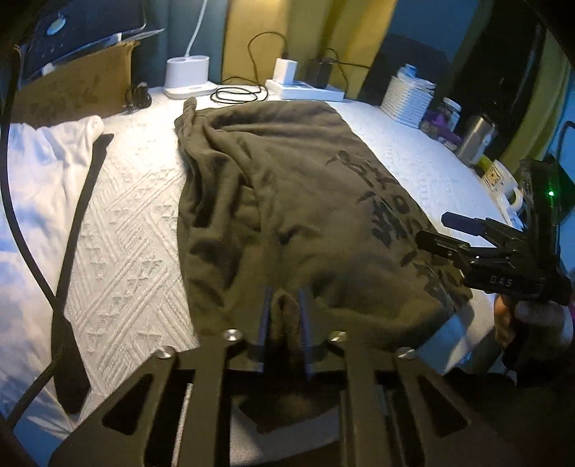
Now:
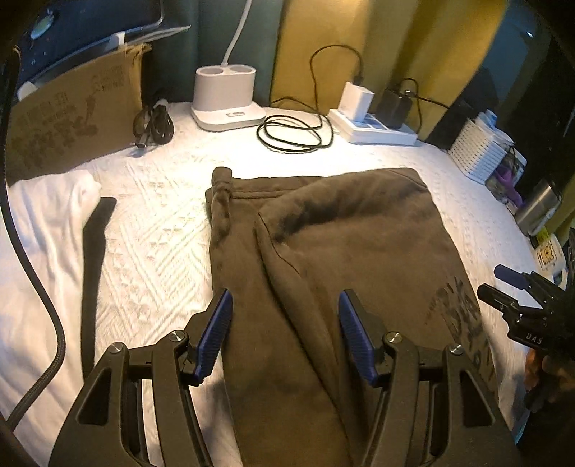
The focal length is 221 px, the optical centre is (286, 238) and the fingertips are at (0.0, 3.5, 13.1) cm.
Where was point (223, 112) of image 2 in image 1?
[187, 87]
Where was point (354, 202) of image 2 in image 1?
[270, 114]
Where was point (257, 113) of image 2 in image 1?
[211, 86]
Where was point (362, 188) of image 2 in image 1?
[275, 107]
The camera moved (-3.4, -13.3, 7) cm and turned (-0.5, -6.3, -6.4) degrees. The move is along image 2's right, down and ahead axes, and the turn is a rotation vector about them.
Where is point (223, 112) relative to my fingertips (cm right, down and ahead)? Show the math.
Same point in image 1: (187, 87)
Lens distortion: too large to triangulate
Estimated depth ~ 26.3 cm
Right of the camera ~ -8.7 cm
Down from the camera ~ -17.5 cm
Offset = (right, down, depth) - fingertips = (-8.7, -17.5, 26.3) - (0.0, 3.5, 13.1) = (-8.7, -21.0, 13.2) cm
Between the fingers? no
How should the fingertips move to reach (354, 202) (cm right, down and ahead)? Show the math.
Same point in image 1: (270, 114)
Lens distortion: too large to triangulate
Estimated depth ~ 18.0 cm
Right of the camera ~ 5.8 cm
Down from the camera ~ -3.1 cm
Offset = (right, down, depth) - fingertips = (5.8, -3.1, 18.0) - (0.0, 3.5, 13.1) = (5.8, -6.6, 4.9) cm
Between the fingers? no
